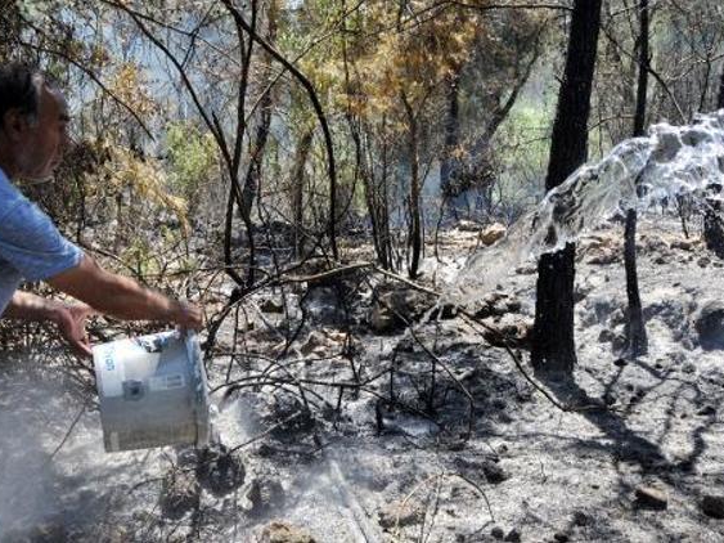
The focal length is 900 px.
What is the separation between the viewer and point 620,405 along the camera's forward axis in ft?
19.5

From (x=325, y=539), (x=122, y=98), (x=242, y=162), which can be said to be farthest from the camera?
(x=242, y=162)

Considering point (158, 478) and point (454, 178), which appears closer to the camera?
point (158, 478)

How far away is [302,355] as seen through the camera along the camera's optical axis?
6995 mm

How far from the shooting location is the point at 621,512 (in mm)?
4241

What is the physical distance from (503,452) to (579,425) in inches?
31.2

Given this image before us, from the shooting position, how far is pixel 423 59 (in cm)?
1021

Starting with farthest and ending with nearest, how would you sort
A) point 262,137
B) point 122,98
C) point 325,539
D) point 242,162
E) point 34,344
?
1. point 242,162
2. point 262,137
3. point 122,98
4. point 34,344
5. point 325,539

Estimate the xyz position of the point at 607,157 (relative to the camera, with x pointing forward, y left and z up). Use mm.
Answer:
(5703, -1551, 719)

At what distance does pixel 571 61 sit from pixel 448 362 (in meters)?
2.39

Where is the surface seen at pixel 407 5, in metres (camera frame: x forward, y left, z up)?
(8.95, -0.45, 2.65)

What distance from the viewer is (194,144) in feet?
42.7

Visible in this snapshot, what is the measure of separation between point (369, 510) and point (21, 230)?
100 inches

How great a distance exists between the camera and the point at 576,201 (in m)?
6.66

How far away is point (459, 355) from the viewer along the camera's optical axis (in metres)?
7.05

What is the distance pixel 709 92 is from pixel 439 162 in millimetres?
4994

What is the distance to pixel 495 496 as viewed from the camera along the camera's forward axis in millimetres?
4403

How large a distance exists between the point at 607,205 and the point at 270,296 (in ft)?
11.8

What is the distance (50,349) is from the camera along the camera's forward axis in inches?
195

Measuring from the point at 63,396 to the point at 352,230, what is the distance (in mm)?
7908

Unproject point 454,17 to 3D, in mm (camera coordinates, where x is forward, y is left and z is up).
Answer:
(10176, -1047, 2875)

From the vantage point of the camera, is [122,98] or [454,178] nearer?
[122,98]

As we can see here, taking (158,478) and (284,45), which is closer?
(158,478)
